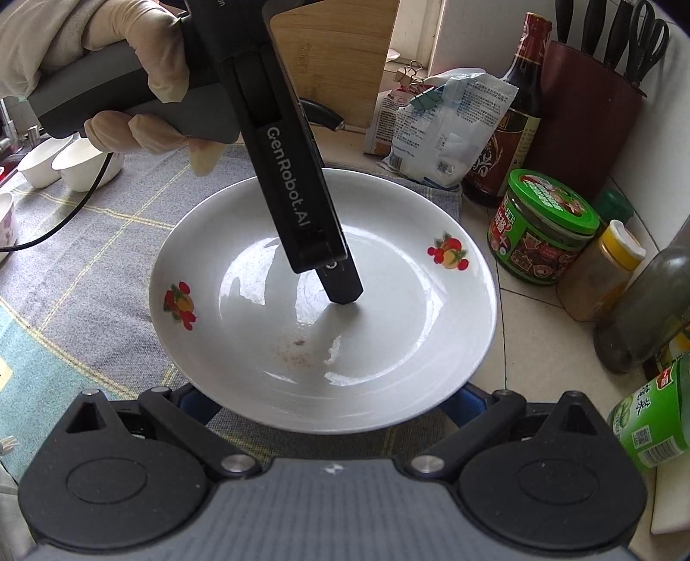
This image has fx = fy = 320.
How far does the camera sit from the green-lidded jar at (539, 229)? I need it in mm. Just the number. 232
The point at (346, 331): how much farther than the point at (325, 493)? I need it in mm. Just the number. 105
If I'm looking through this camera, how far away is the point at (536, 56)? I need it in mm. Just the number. 208
